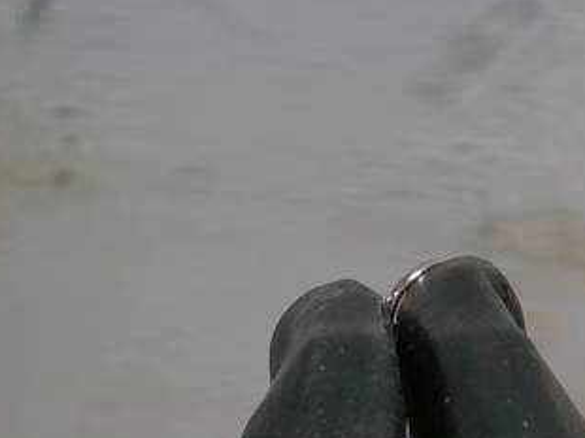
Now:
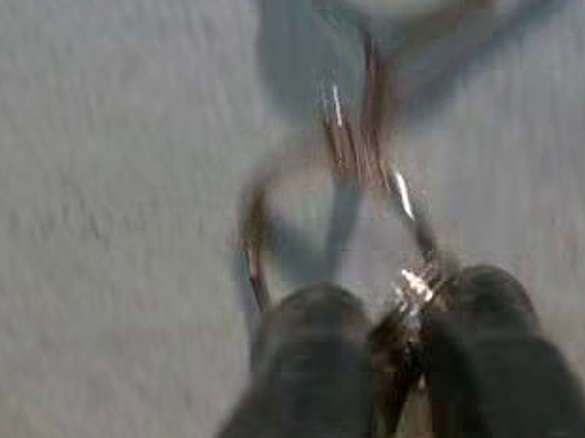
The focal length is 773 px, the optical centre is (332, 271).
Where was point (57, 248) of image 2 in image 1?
out of view
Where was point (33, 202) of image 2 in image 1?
out of view
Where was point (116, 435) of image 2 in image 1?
out of view
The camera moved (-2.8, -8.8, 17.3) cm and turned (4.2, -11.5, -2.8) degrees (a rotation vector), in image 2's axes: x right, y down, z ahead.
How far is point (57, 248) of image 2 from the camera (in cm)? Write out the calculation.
In image 1: out of view, so can't triangulate
Depth by eye ≈ 14.0 cm
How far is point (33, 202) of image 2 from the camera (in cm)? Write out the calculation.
In image 1: out of view, so can't triangulate
Depth by eye ≈ 13.9 cm
